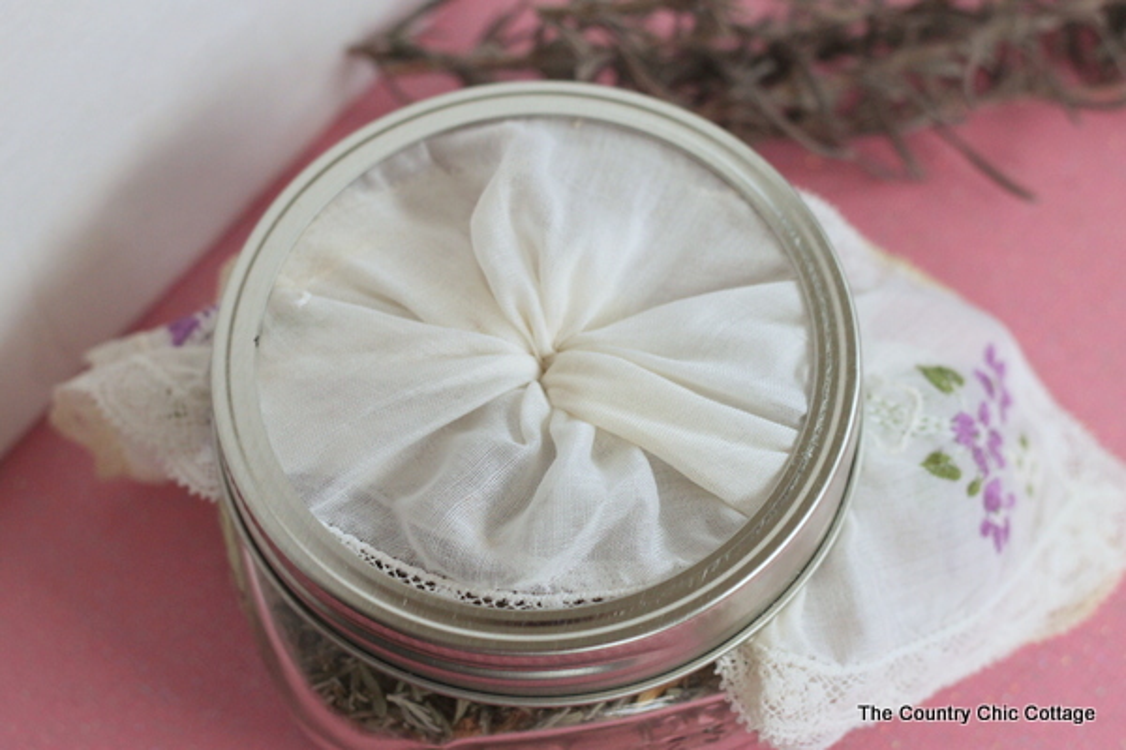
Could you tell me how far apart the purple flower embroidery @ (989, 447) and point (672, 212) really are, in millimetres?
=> 62
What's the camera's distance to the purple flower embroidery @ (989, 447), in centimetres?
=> 25.0
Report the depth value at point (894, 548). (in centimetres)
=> 23.8
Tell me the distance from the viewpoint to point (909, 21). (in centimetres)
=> 31.1
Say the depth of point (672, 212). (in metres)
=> 0.236
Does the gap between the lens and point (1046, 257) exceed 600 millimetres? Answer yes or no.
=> no
